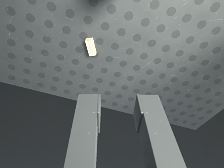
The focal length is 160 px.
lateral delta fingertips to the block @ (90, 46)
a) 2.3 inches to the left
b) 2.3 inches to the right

a) 2.3 inches to the left

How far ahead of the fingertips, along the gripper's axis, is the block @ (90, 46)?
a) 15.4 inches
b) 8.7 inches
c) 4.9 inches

a) 15.4 inches

